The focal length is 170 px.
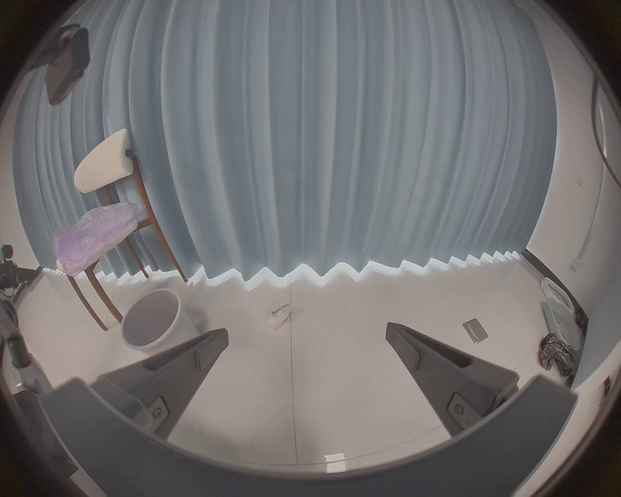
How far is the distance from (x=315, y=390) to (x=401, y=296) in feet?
1.829

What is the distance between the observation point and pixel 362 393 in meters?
0.408

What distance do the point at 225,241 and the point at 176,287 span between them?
1.344 ft

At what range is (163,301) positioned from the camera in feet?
1.503

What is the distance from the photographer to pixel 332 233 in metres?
0.727

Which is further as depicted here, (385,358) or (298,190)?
(298,190)

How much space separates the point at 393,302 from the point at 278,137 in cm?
81.7

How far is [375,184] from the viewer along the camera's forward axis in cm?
60.4

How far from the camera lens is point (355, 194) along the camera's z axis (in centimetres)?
64.9

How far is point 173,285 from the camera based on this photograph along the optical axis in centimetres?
77.0

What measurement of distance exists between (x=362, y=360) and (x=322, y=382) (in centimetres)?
15.5

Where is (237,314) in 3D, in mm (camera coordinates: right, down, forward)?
(-310, 279, 660)

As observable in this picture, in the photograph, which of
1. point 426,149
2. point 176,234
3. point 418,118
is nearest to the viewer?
point 418,118

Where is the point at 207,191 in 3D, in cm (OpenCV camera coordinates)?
(-43.7, -24.6, 62.6)

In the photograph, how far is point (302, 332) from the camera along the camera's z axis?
603mm

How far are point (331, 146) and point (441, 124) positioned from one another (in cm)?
49.4

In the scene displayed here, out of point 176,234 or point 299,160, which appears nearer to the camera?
point 299,160

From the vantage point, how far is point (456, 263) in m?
0.898

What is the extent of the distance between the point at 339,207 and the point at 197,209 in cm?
60.2

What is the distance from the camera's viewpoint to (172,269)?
0.814 m

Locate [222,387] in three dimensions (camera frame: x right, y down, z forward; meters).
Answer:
(-0.287, 0.448, 0.410)

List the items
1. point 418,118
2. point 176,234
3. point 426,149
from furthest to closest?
point 176,234 > point 426,149 > point 418,118

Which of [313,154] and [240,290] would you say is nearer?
[313,154]
